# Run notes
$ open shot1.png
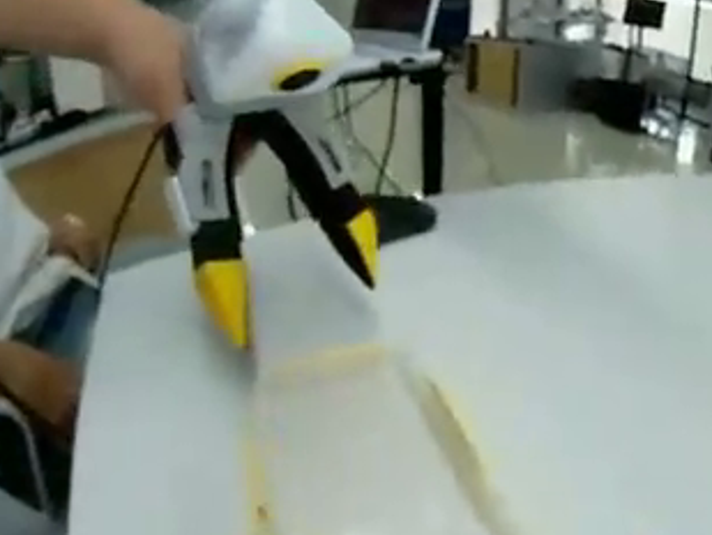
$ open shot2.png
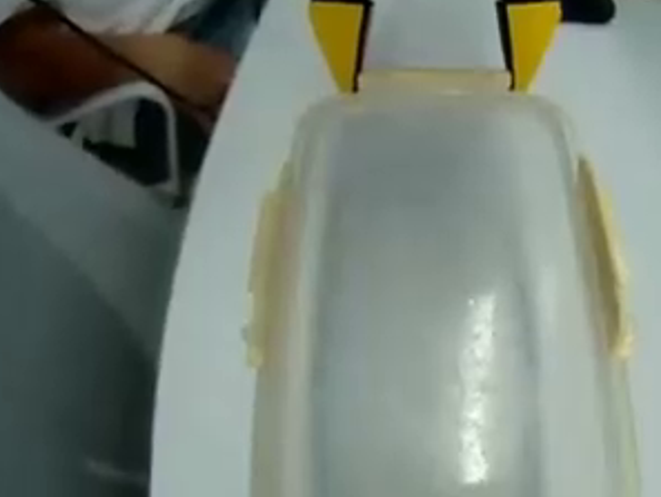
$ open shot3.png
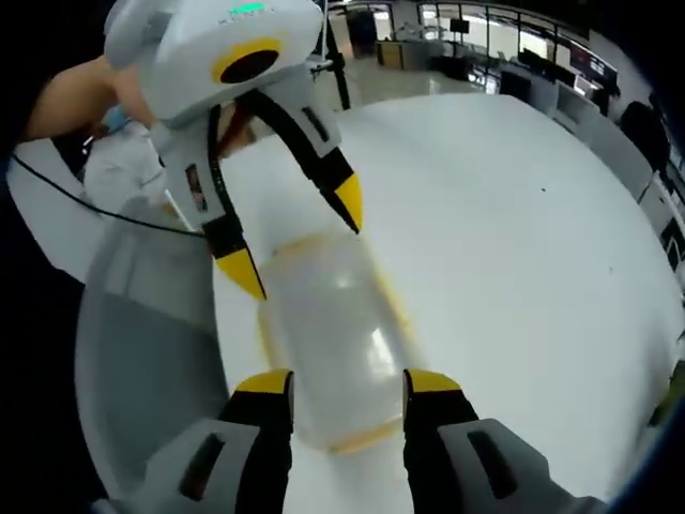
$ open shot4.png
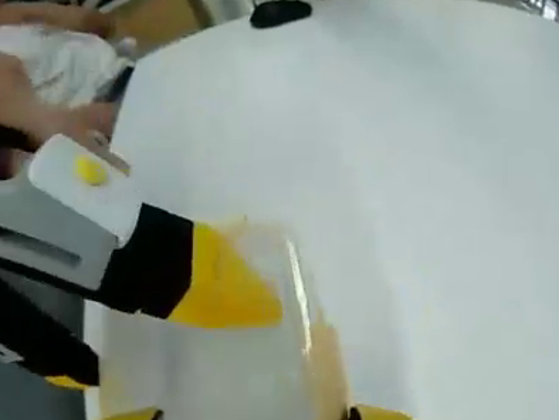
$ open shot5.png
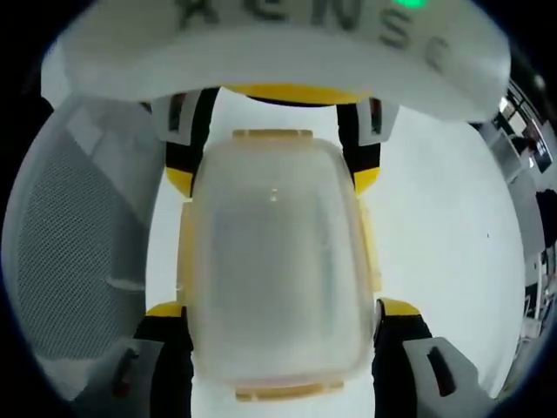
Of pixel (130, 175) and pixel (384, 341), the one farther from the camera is pixel (130, 175).
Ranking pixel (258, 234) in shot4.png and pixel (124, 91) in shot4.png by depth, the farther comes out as pixel (124, 91) in shot4.png.
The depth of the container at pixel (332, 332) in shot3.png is 23.9 centimeters.
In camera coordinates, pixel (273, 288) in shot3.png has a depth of 27.9 centimeters.
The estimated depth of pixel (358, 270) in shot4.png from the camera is 20.0 centimeters.
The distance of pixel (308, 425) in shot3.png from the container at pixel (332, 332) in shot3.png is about 10.8 centimeters.
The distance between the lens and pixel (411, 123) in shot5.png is 29.3 centimeters.
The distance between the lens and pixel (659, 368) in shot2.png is 20.3 centimeters.
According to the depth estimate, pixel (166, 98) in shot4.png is 36.8 centimeters from the camera.
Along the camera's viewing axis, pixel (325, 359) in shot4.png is 17.3 centimeters out.
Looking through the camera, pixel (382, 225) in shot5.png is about 19.2 centimeters away.
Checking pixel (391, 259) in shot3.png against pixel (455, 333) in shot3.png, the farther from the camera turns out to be pixel (391, 259) in shot3.png.
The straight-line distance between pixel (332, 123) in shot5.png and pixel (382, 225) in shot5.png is 16.7 centimeters.
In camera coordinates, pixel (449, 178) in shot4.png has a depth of 22.2 centimeters.
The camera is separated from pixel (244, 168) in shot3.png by 45.3 centimeters.
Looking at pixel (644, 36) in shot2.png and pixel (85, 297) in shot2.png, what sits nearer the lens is pixel (85, 297) in shot2.png.
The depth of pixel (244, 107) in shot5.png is 25.0 centimeters.
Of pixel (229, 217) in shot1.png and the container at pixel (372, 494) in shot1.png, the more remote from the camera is pixel (229, 217) in shot1.png.
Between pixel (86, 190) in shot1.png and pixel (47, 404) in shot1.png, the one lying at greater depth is pixel (86, 190) in shot1.png.
